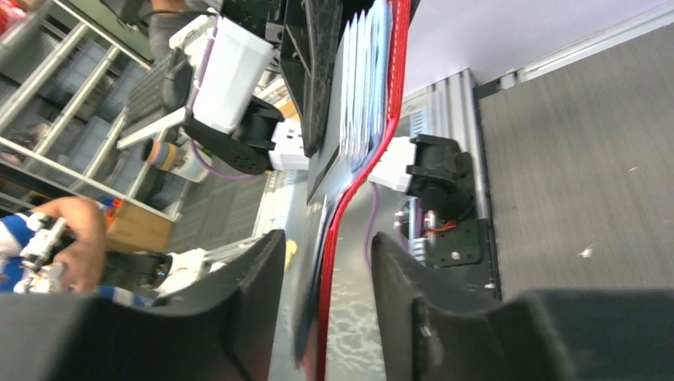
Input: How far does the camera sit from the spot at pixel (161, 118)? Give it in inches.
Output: 24.4
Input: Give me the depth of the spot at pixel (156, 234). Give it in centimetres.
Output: 338.0
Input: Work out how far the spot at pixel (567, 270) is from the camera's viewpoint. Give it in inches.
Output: 16.2
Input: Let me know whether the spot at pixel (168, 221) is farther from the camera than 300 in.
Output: No
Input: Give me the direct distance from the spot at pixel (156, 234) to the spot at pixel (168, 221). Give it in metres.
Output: 0.198
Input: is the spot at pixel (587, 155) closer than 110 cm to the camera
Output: Yes
